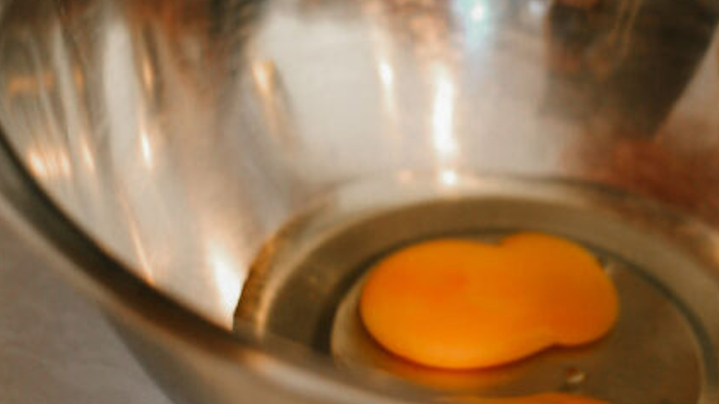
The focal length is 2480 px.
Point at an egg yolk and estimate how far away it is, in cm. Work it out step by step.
Location: (487, 298)
Opposite edges: (360, 308), (617, 295)
Size in the image = √((617 - 360)² + (308 - 295)²) = 257 px
Physical size ≈ 5.5 cm
Distance from the camera = focal length × physical size / size in the image = 2480 × 5.5 / 257 = 53.1 cm
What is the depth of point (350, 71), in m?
0.586
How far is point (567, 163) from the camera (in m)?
0.591
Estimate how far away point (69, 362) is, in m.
0.501
